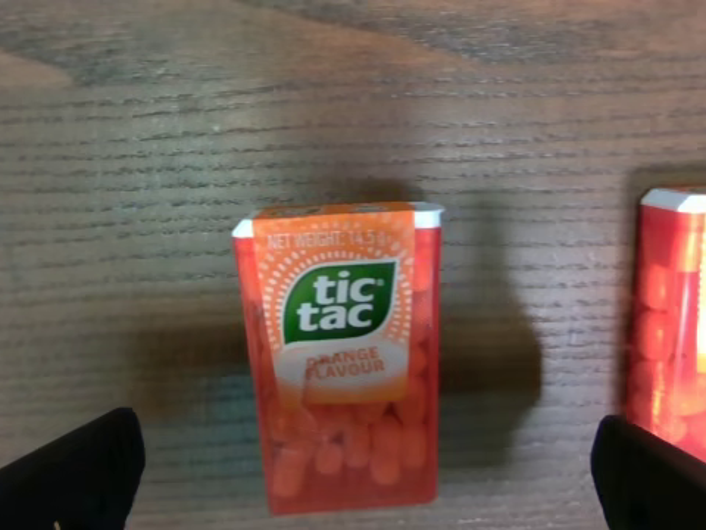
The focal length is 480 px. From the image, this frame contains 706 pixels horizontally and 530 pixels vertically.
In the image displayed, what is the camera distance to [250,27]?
9.1 centimetres

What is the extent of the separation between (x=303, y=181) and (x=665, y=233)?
75 mm

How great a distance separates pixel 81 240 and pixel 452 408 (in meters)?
0.089

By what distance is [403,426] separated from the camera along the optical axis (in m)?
0.095

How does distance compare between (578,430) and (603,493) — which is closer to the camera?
(603,493)

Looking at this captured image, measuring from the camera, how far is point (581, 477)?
118 millimetres

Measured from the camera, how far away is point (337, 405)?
9.4cm

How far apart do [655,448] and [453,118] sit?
6.9cm

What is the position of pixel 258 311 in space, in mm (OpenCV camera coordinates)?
(-17, 9, 88)

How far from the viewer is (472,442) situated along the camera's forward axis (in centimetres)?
11.4

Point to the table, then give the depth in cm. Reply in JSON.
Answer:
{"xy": [74, 220], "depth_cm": 9.7}

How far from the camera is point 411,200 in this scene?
0.330 feet

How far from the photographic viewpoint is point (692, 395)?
0.329 feet

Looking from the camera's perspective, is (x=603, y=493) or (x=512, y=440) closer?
(x=603, y=493)

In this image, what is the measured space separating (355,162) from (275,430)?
5.6cm

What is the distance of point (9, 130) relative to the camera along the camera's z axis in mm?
92

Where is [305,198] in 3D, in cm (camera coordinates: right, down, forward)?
(-1.0, -1.4, 9.9)

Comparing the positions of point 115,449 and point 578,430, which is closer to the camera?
point 115,449
